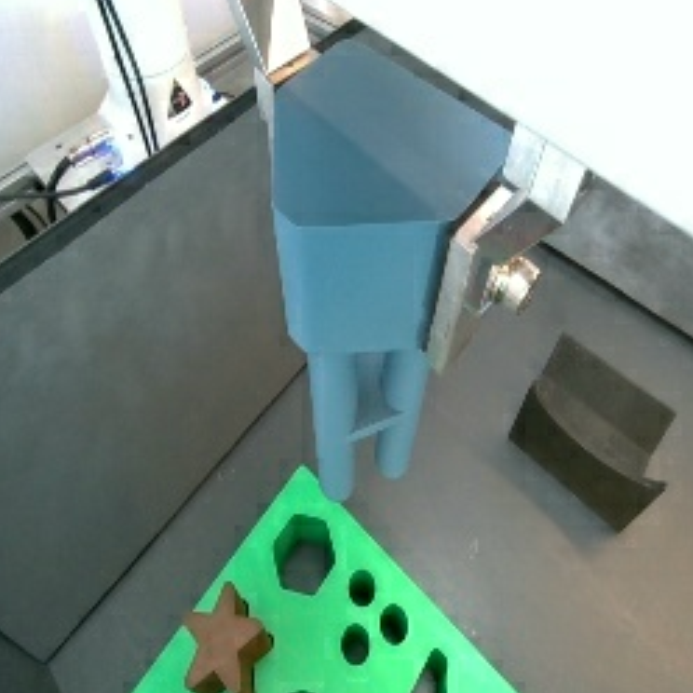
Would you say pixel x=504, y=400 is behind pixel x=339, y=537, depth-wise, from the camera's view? Yes.
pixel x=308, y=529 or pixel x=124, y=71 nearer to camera pixel x=308, y=529
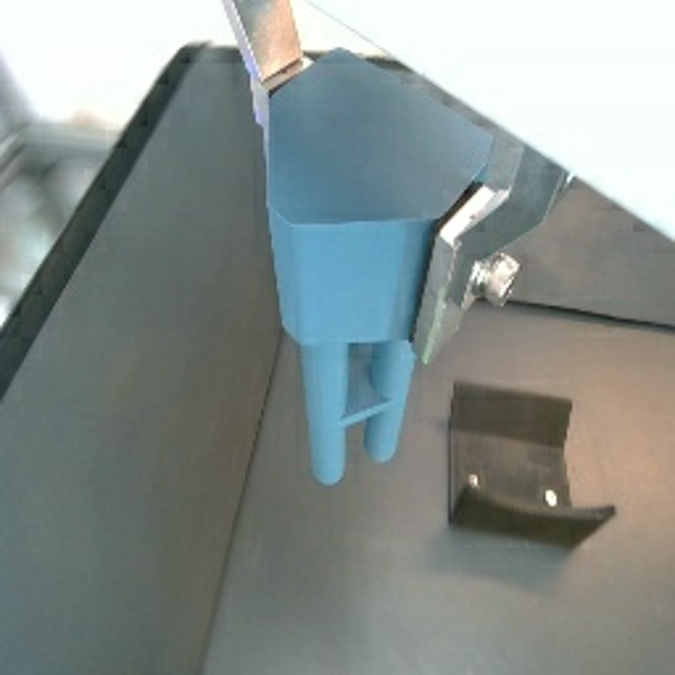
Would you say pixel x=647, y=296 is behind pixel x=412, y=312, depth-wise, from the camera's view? Yes.
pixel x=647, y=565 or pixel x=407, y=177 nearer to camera pixel x=407, y=177
